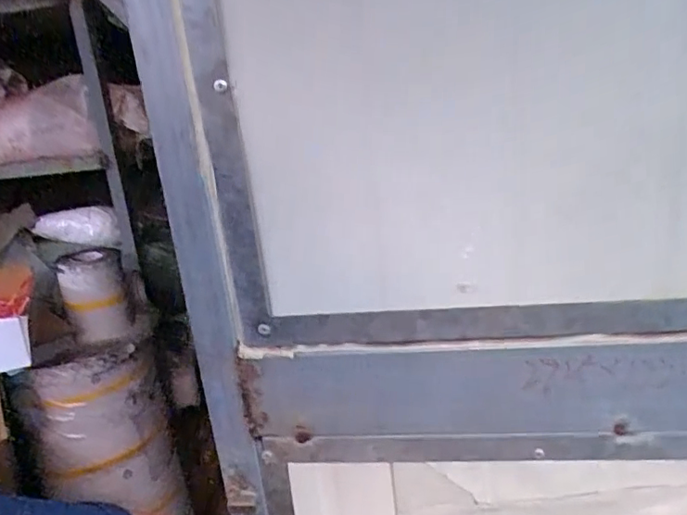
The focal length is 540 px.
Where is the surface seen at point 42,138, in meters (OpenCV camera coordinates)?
(-0.807, -0.319, 1.438)

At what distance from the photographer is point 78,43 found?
1372 millimetres

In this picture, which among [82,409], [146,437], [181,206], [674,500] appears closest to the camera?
[181,206]

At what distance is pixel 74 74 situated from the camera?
4.641ft

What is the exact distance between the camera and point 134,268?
149.3 centimetres

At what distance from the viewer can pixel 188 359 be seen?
1617 mm

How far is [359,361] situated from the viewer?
0.42 meters

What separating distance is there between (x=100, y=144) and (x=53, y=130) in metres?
0.13

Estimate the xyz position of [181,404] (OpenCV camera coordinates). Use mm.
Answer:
(-507, 459, 1676)

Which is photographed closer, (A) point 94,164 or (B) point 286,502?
(B) point 286,502

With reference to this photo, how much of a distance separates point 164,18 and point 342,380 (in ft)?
0.95

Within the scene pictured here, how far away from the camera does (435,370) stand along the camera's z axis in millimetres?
416

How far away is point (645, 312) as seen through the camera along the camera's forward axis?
38.4cm

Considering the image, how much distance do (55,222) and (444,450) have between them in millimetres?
1483

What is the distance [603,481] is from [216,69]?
0.43m

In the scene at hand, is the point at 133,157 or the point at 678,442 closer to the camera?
the point at 678,442

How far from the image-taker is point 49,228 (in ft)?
5.15

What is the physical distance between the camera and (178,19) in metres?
0.35

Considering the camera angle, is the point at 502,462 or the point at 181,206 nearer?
the point at 181,206

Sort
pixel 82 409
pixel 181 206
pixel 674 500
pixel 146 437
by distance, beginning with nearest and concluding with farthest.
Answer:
pixel 181 206 → pixel 674 500 → pixel 82 409 → pixel 146 437

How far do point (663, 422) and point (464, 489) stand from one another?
0.16 meters

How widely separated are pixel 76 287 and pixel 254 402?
1.00 meters

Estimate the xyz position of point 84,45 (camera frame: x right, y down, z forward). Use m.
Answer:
(-0.655, -0.537, 1.360)
